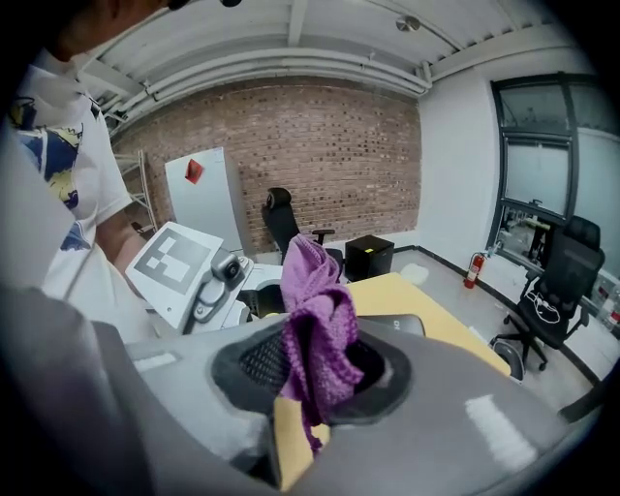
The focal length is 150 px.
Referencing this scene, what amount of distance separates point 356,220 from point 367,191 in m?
0.43

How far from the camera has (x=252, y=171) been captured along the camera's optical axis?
1512mm

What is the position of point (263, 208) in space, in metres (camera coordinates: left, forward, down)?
(0.417, 1.108, -0.292)

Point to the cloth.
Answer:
(316, 334)

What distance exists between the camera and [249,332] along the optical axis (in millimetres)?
69

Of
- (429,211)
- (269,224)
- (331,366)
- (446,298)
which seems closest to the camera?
(331,366)

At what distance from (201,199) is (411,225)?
2862mm

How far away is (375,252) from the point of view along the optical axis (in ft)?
4.60

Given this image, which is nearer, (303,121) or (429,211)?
(303,121)

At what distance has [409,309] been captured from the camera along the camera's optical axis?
450 millimetres

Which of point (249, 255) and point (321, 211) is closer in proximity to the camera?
point (249, 255)

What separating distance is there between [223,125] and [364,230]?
2.30 meters

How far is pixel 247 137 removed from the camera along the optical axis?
134.7 centimetres

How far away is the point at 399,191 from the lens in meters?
1.97

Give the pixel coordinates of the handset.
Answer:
(229, 268)

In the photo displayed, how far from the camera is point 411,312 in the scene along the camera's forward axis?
1.430 feet

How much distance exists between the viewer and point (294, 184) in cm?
167.5

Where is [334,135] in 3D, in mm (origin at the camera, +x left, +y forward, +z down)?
(-237, 1530, -1350)

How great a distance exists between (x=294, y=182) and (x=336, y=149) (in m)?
0.68
